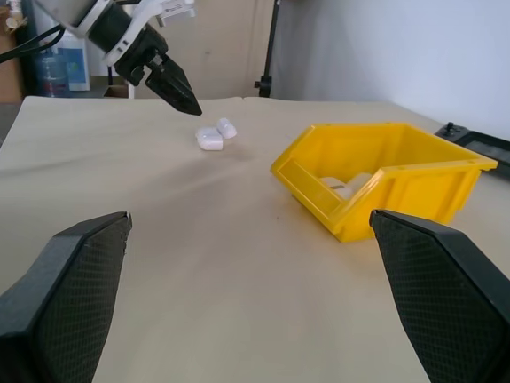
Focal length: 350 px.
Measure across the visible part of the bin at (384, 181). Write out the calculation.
True size ≈ 19.0 cm
Edge pixels: (285, 184), (477, 179)
Size in the image = √((477 − 285)² + (184 − 179)²) = 192 px
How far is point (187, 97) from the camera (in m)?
0.417
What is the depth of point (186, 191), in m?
0.400
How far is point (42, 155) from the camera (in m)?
0.445
